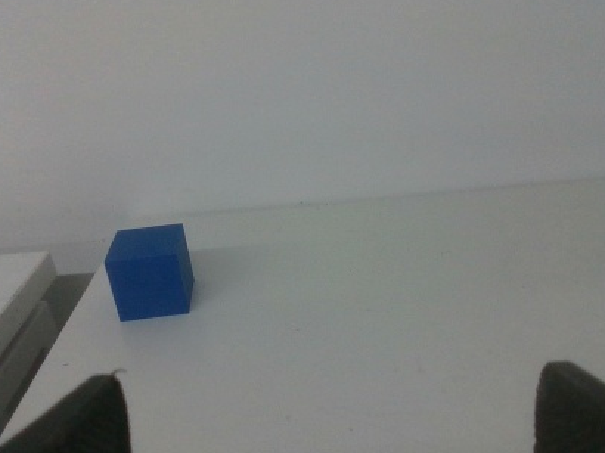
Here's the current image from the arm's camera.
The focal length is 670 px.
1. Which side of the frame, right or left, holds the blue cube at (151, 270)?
left
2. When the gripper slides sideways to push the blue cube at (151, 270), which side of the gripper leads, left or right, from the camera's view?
left
